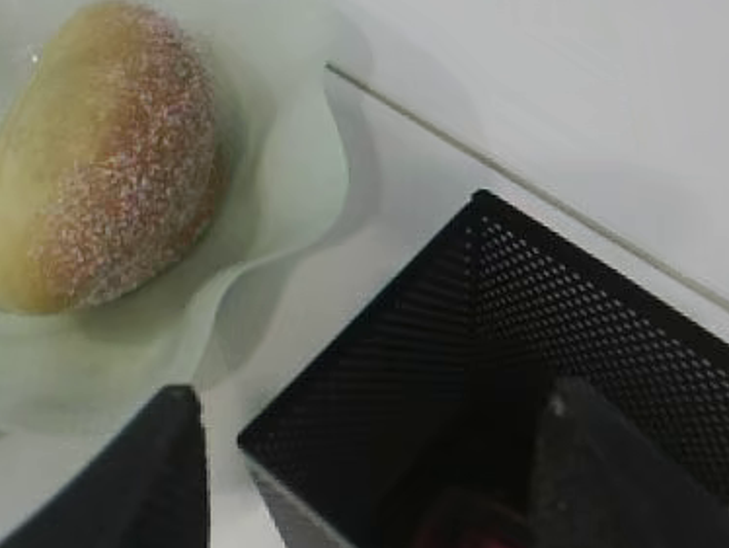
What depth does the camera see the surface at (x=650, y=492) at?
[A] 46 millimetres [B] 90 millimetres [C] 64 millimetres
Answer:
[B] 90 millimetres
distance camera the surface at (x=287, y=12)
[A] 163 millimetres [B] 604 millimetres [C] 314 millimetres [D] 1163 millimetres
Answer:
[C] 314 millimetres
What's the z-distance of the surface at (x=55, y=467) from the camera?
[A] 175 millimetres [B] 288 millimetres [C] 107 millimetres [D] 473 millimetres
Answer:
[B] 288 millimetres
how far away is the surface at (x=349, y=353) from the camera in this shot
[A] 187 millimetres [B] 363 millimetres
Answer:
[A] 187 millimetres
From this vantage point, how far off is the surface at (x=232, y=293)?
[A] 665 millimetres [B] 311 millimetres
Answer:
[B] 311 millimetres
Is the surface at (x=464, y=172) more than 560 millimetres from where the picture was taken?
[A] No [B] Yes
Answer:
[A] No
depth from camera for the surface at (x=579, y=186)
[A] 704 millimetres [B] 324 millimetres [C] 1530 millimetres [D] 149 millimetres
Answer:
[B] 324 millimetres
